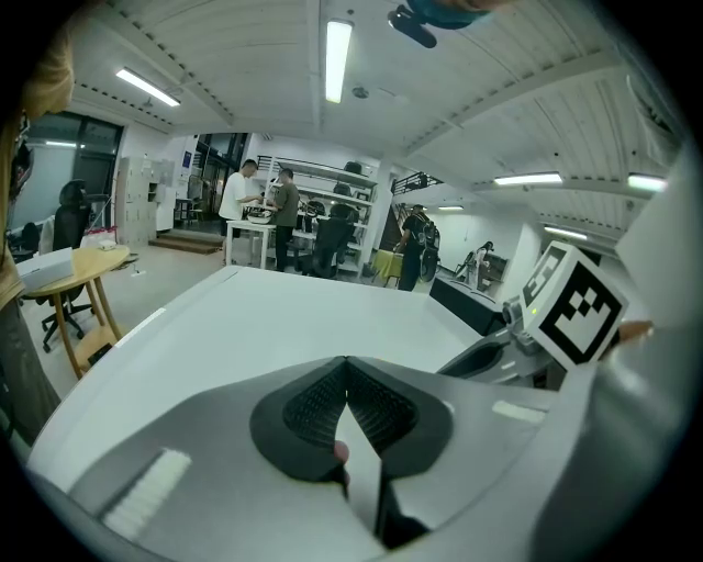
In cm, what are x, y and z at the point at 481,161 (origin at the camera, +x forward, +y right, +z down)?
(227.2, 262.7, -222.1)

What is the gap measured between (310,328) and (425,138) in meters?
3.496

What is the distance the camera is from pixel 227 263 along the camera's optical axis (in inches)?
78.32

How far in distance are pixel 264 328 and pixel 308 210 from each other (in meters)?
2.952

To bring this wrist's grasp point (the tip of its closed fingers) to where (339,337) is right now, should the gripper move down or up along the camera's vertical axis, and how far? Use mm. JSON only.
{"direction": "down", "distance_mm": 47}

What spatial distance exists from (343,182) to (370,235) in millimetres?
1267

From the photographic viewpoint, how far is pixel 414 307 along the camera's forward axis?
42.5cm

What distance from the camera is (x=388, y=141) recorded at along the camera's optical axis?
9.181 feet

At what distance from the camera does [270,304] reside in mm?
299

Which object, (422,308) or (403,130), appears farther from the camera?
(403,130)

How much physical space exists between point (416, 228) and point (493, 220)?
3703 mm

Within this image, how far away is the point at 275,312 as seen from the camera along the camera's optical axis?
280 mm

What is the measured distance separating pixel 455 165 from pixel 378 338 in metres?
4.315

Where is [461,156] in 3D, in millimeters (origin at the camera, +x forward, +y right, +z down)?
(2412, 2268, -2351)

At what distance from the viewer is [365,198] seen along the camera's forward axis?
2925mm

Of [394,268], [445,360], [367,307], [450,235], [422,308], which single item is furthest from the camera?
[450,235]

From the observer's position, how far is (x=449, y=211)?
5.222 metres

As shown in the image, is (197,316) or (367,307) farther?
(367,307)

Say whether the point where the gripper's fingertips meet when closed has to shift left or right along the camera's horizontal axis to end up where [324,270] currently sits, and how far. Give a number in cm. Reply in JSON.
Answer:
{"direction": "left", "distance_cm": 23.7}

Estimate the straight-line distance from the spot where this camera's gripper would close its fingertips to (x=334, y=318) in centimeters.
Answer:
20.2

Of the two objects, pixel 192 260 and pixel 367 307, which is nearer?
pixel 367 307

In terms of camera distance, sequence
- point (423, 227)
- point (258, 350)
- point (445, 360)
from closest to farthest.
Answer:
point (258, 350)
point (445, 360)
point (423, 227)

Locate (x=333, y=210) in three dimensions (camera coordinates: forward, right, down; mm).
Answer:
(1581, -123, -662)

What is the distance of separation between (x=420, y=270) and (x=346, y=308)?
80.76 inches

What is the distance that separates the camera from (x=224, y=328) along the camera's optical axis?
20.5 centimetres

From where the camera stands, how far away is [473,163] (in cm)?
243.0

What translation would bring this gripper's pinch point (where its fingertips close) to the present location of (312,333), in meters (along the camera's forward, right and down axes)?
(0.145, -0.061, 0.038)
